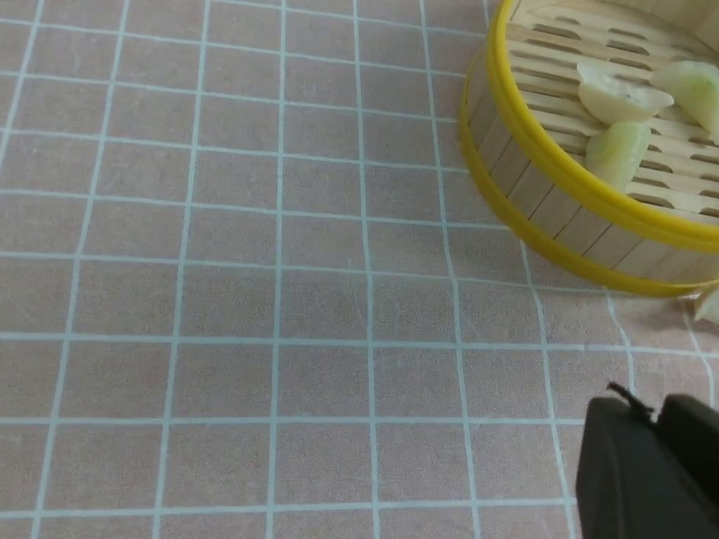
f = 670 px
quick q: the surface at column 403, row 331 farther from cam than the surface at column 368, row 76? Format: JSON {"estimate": false}
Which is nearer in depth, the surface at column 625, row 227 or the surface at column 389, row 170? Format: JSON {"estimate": "surface at column 625, row 227"}
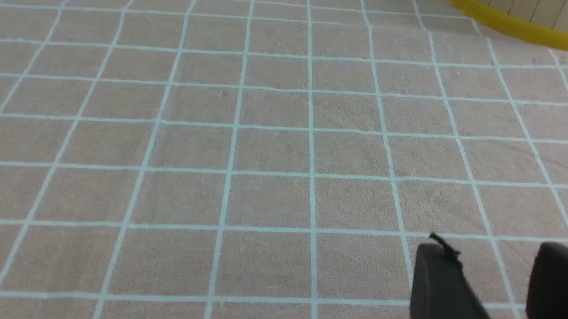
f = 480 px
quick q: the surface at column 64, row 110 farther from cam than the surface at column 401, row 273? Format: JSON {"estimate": true}
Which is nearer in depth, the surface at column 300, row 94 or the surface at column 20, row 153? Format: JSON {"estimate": "surface at column 20, row 153"}
